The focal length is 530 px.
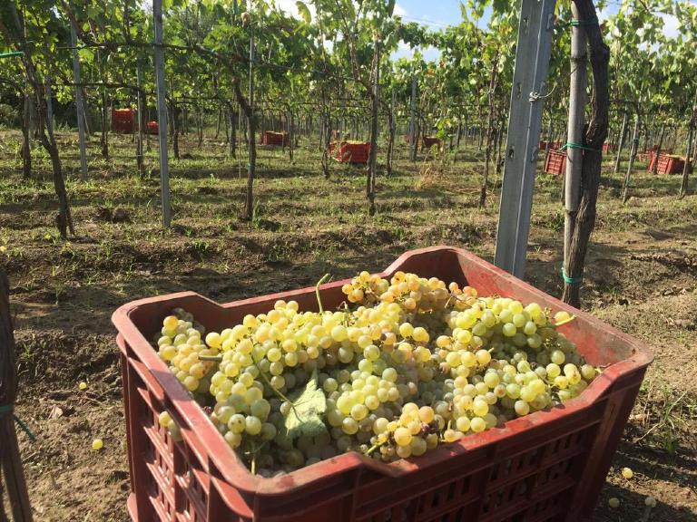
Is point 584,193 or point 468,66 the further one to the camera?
point 468,66

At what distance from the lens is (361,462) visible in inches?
43.3

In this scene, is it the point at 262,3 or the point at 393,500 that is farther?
the point at 262,3

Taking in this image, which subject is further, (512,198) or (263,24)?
(263,24)

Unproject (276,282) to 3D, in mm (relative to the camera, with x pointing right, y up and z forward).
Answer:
(-667, -197, 4875)

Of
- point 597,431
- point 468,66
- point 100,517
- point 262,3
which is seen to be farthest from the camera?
point 468,66

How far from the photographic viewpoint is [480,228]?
6.83m

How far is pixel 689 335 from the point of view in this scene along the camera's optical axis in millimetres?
3977

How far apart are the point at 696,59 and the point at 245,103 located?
10407mm

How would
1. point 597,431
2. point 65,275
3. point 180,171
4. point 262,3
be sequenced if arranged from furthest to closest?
point 180,171 → point 262,3 → point 65,275 → point 597,431

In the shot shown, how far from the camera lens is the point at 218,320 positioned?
1924 mm

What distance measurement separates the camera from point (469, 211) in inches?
339

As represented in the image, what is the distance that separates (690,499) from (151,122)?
20387 mm

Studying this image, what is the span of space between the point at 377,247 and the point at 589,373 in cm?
445

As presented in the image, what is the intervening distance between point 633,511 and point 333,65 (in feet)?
45.0

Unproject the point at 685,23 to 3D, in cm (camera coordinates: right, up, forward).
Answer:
(670, 474, 1048)

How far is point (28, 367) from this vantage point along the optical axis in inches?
124

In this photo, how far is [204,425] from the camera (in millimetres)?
1163

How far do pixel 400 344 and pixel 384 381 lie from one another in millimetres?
186

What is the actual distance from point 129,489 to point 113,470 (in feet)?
0.47

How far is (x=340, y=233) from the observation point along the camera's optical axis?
241 inches

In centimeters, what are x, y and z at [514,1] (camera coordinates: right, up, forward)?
(171, 269, 545)

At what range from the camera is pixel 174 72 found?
12852 millimetres
